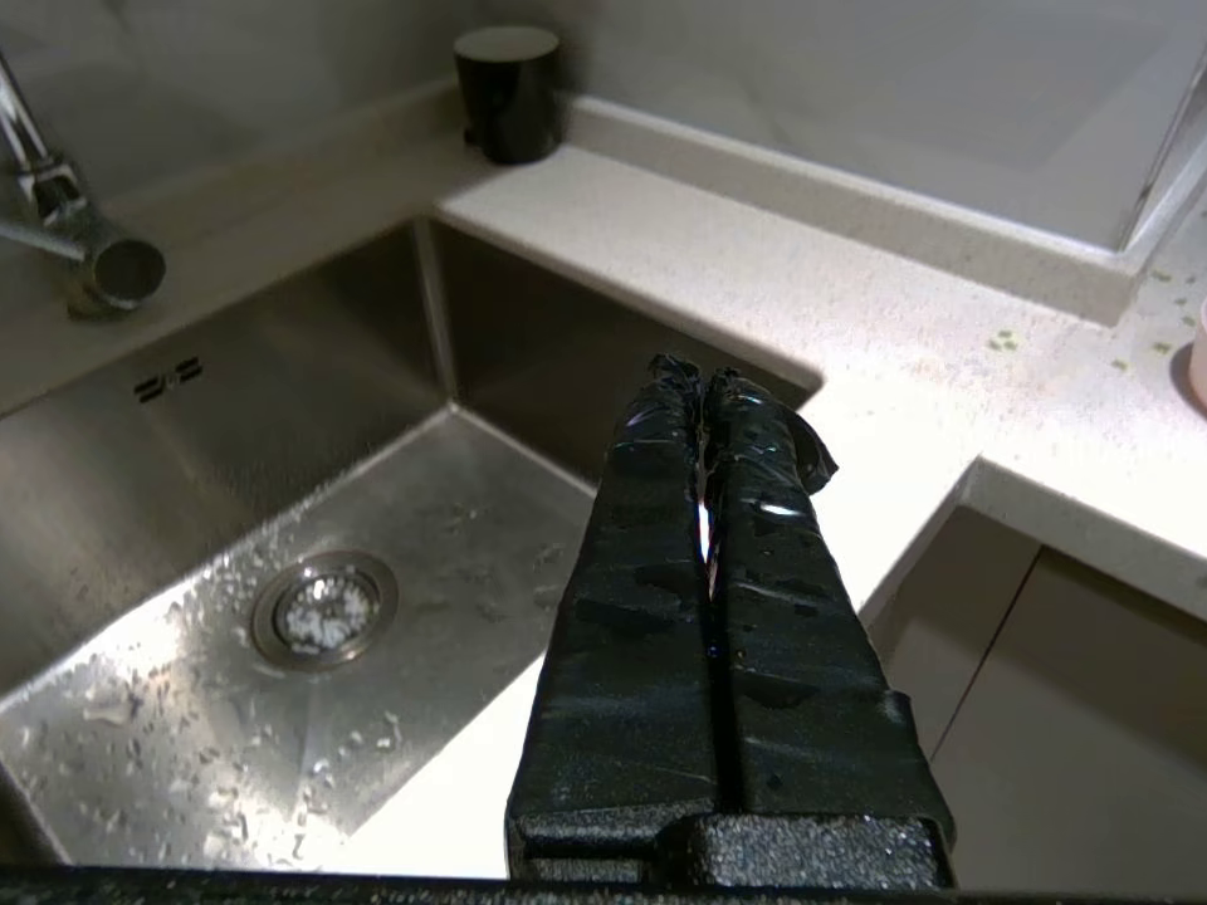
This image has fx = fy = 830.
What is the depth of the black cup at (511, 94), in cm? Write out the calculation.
Physical span ≈ 7.7 cm
Edges: (463, 97), (556, 92)
Span in the image = √((556 - 463)² + (97 - 92)²) = 93 px
Distance = focal length · physical span / span in the image = 830 · 7.7 / 93 = 68.7 cm
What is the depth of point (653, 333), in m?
0.585
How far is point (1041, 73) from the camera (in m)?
0.500
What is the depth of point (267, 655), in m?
0.609
